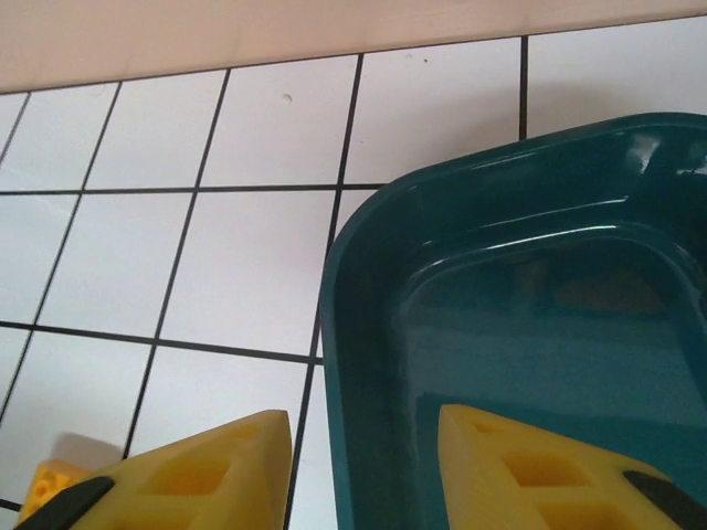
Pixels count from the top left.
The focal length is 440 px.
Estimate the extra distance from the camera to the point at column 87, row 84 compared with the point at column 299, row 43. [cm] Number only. 7.0
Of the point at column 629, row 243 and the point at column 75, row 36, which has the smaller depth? point at column 629, row 243
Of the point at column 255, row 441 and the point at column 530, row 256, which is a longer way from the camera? point at column 530, row 256
